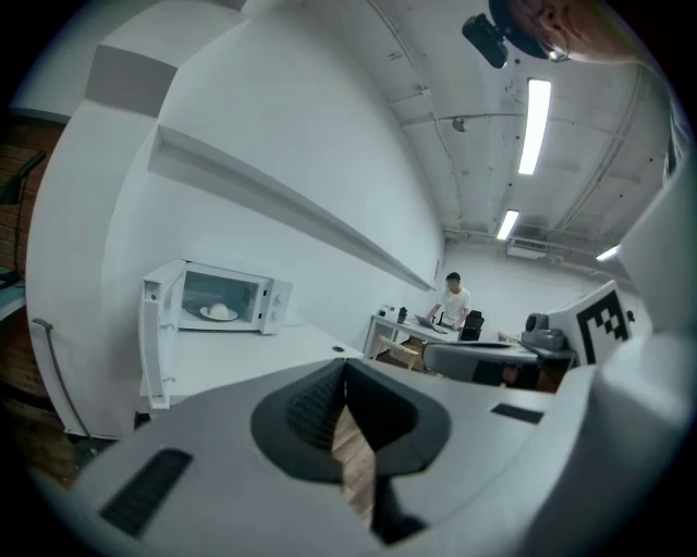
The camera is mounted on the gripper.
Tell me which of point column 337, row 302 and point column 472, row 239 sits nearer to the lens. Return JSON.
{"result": "point column 337, row 302"}
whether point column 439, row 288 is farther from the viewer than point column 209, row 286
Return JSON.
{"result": true}
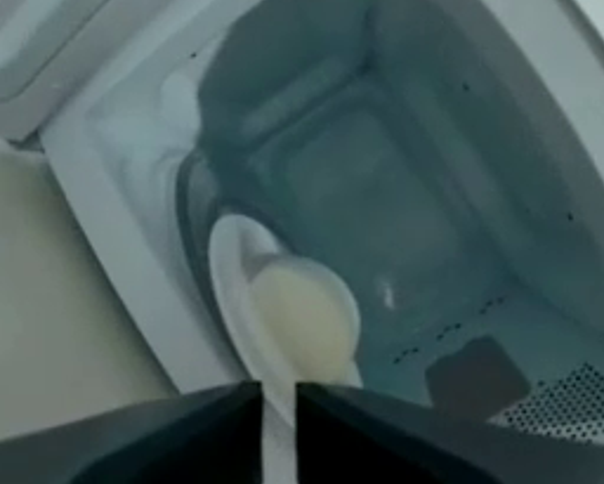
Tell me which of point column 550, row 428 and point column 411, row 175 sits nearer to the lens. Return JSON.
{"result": "point column 550, row 428"}
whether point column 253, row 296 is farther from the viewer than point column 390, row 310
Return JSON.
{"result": false}
